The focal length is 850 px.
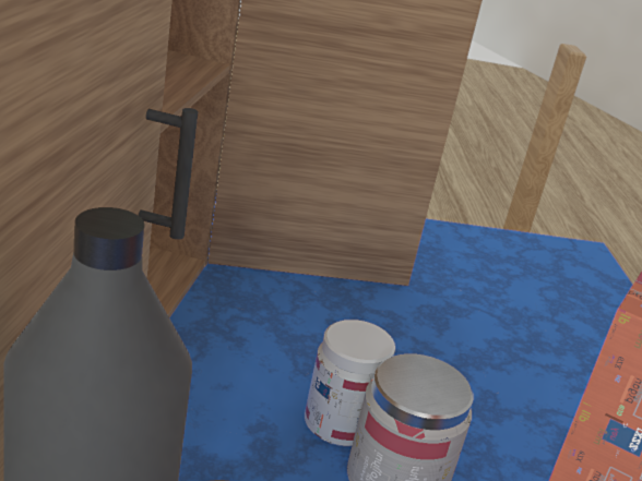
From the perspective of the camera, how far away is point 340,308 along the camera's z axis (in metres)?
0.94

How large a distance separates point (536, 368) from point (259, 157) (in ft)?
1.23

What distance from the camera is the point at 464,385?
670 millimetres

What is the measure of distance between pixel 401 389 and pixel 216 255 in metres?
0.37

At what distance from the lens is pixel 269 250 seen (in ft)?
3.17

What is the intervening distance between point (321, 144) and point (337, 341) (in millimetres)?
271

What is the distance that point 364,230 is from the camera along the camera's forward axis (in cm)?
96.0

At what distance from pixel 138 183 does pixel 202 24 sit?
0.28 m

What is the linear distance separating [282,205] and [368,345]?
0.886 ft

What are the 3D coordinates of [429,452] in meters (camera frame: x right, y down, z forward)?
(0.083, 0.162, 0.642)

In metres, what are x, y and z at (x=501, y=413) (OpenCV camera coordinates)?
(0.176, 0.170, 0.818)

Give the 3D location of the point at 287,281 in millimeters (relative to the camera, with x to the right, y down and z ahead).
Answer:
(-38, 47, 967)

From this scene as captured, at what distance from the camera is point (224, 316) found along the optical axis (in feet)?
2.90

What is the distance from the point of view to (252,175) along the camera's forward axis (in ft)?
3.01

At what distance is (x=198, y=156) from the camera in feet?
2.97

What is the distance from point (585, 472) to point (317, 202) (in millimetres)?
516

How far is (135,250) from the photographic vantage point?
38.3cm

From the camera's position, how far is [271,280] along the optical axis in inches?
37.92
